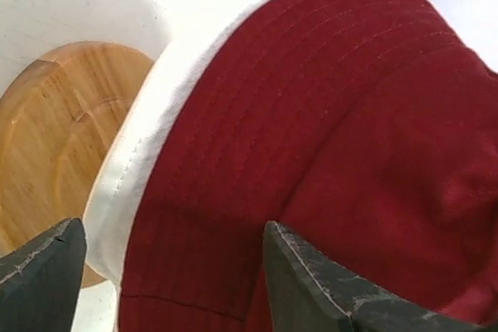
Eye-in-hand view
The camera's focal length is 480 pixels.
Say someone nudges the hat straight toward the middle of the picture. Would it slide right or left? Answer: left
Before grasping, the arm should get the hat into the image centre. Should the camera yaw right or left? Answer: right
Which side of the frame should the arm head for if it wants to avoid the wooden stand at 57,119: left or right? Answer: right
